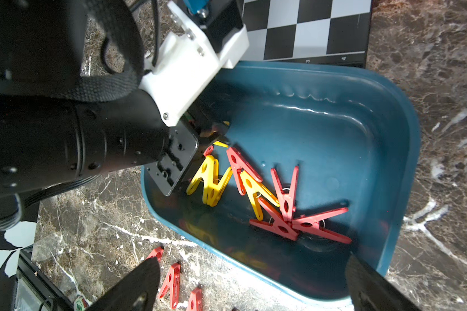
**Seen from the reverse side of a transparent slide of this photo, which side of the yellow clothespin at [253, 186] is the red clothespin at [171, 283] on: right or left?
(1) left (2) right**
2

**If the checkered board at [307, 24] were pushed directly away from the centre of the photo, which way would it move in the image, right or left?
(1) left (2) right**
2

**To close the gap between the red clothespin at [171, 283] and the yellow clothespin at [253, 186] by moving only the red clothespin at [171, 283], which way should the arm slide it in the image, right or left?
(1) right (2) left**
1

